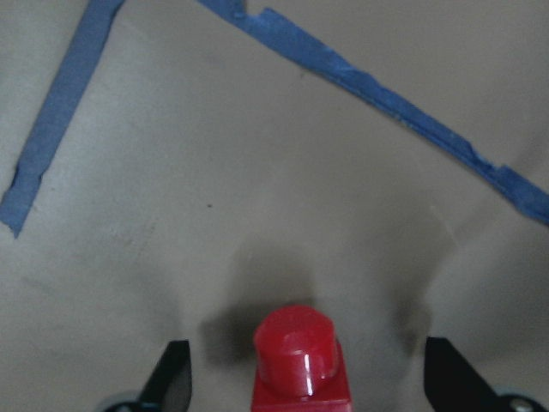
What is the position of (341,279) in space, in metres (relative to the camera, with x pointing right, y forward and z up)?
(0.023, 0.143, -0.026)

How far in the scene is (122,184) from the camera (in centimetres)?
13.7

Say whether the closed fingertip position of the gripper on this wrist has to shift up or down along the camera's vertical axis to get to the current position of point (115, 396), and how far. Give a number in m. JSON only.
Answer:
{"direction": "down", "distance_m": 0.019}

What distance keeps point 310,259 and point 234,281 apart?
1.13 inches

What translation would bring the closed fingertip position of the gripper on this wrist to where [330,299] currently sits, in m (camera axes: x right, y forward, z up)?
(0.008, -0.015, 0.023)

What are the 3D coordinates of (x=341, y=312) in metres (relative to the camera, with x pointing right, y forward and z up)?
(0.024, 0.146, -0.039)

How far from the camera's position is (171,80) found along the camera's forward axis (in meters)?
0.127

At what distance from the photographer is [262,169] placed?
13.3 centimetres

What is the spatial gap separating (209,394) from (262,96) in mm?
116

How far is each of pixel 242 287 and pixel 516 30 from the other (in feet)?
0.397

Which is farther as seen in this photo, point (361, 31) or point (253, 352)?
point (253, 352)

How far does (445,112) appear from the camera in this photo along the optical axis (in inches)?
4.96

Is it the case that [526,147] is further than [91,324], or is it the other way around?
[91,324]

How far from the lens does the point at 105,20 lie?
0.123 meters

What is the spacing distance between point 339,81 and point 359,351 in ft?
0.320

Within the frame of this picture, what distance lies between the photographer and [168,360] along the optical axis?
0.131 meters

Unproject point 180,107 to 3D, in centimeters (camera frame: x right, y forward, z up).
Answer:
(-3.1, 12.9, 3.2)

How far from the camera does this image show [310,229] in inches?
5.44

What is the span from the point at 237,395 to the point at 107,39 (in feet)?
0.447

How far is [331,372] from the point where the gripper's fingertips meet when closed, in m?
0.034

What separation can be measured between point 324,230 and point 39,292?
109mm

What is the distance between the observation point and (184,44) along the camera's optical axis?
124 mm

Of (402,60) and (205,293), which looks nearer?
(402,60)

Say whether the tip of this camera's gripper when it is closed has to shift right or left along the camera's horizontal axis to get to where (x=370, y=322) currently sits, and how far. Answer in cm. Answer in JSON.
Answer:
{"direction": "right", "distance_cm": 2.3}

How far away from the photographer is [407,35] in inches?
4.75
